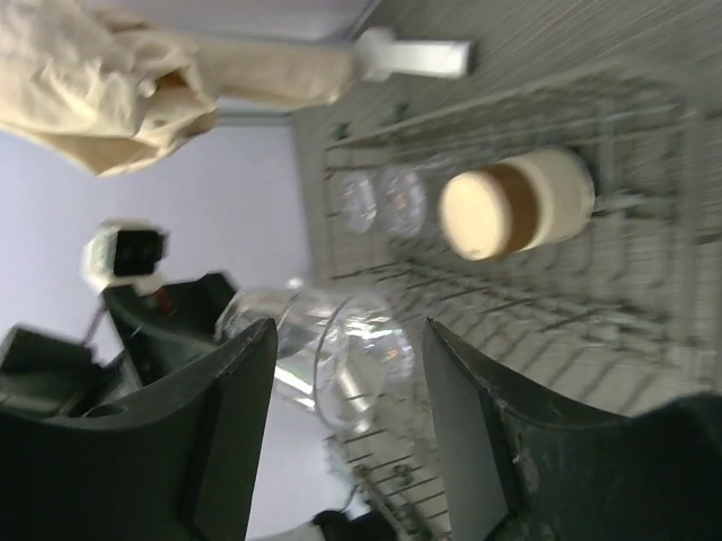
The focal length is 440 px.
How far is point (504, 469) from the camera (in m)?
0.069
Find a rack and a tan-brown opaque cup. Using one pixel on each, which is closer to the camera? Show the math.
Rack: at (605, 316), depth: about 33.6 cm
Tan-brown opaque cup: at (525, 202), depth: about 30.0 cm
Depths: 30.0 < 33.6
Closer: tan-brown opaque cup
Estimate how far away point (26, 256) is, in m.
0.780
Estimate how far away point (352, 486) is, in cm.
88.8
